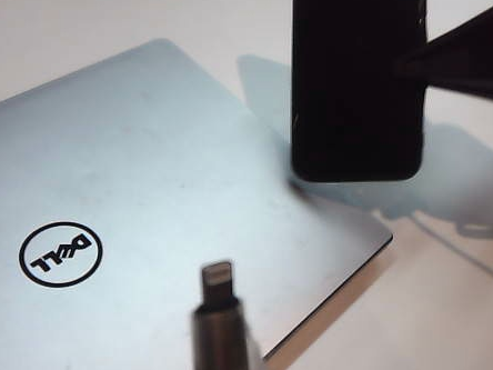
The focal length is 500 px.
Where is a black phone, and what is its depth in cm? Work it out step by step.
Pixel: (355, 113)
Opposite edges: (292, 76), (400, 78)
Apparent size = √((400 − 292)² + (78 − 76)²) = 108 px
Actual size ≈ 6.4 cm
Distance from the camera = focal length × actual size ÷ apparent size = 500 × 6.4 ÷ 108 = 29.6 cm
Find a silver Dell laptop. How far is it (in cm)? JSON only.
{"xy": [79, 201], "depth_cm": 28.6}
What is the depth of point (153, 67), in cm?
35.8
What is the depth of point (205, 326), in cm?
8.2
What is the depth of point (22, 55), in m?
0.365
